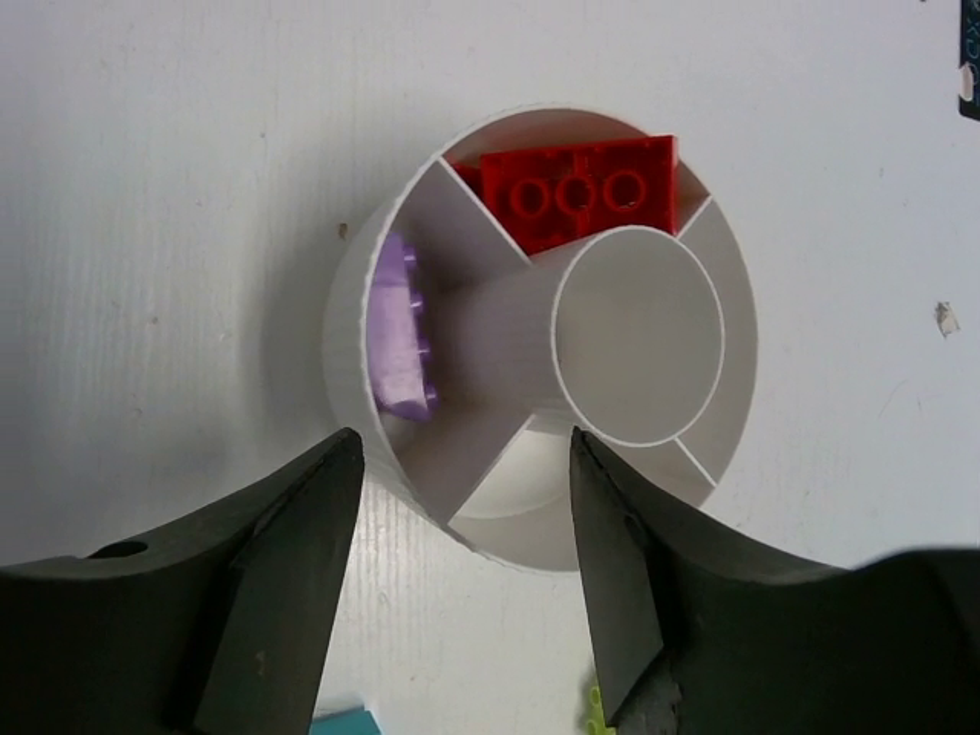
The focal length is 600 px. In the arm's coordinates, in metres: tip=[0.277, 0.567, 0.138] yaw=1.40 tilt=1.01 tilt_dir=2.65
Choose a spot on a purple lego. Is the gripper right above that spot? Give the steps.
Purple lego: at (395, 345)
Going straight down, the gripper lands at: (350, 426)
Gap right in the picture ≈ -0.003 m
Gap up in the picture ≈ 0.029 m
Picture right, in the arm's axes = (cos(yaw), sin(yaw)) = (cos(1.40), sin(1.40)) = (0.170, 0.985)
Picture up, in the arm's axes = (-sin(yaw), cos(yaw)) = (-0.985, 0.170)
Move = gap right × picture right + gap up × picture up = -0.003 × (0.170, 0.985) + 0.029 × (-0.985, 0.170) = (-0.029, 0.002) m
New position = tip + move = (0.277, 0.567) + (-0.029, 0.002) = (0.248, 0.569) m
Length of the move = √((-0.029)² + 0.002²) = 0.029 m
Lined up (within 0.02 m)? 0.029 ≥ 0.02, so no
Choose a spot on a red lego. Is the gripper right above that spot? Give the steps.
Red lego: at (581, 192)
Going straight down, the gripper lands at: (350, 426)
Gap right in the picture ≈ 0.053 m
Gap up in the picture ≈ 0.081 m
Picture right, in the arm's axes = (cos(yaw), sin(yaw)) = (cos(1.40), sin(1.40)) = (0.170, 0.985)
Picture up, in the arm's axes = (-sin(yaw), cos(yaw)) = (-0.985, 0.170)
Move = gap right × picture right + gap up × picture up = 0.053 × (0.170, 0.985) + 0.081 × (-0.985, 0.170) = (-0.071, 0.066) m
New position = tip + move = (0.277, 0.567) + (-0.071, 0.066) = (0.206, 0.633) m
Length of the move = √((-0.071)² + 0.066²) = 0.097 m
Lined up (within 0.02 m)? 0.097 ≥ 0.02, so no
